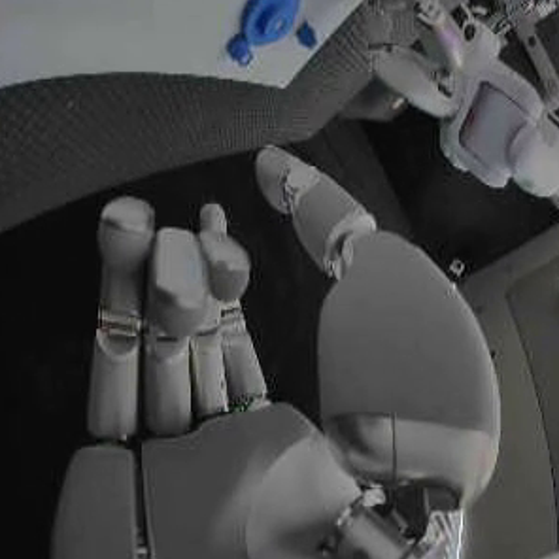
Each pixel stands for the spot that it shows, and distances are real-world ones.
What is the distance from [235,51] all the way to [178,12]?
7.2 centimetres

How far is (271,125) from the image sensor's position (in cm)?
46.3

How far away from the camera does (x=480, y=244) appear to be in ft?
9.812

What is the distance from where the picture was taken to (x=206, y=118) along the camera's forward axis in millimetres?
292

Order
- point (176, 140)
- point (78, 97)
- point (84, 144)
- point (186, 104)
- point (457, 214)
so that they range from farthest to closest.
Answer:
1. point (457, 214)
2. point (176, 140)
3. point (186, 104)
4. point (84, 144)
5. point (78, 97)

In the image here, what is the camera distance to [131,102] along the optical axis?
18.0cm

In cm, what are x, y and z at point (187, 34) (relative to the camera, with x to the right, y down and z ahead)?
(-7.2, -15.6, 15.7)

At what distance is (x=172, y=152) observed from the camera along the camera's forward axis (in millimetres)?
305

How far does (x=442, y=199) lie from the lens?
2.956 meters

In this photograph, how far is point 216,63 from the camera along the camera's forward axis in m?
0.211

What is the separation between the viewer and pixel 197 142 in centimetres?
33.0

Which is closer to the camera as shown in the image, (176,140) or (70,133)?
(70,133)

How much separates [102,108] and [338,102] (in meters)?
0.609

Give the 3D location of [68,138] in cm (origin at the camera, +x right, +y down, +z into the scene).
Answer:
(-17.5, -9.2, 15.4)

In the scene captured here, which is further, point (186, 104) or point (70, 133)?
point (186, 104)

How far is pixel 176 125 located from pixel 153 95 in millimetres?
68

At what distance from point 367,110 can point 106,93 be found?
4.984 feet

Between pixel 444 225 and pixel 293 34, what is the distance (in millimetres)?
3741

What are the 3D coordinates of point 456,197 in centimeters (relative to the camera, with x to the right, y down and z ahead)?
(234.4, -83.5, 283.7)

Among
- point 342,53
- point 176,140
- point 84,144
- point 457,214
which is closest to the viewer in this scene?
point 84,144

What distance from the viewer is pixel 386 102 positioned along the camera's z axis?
1381 millimetres

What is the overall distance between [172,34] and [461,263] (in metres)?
4.209

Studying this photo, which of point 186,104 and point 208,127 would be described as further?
point 208,127
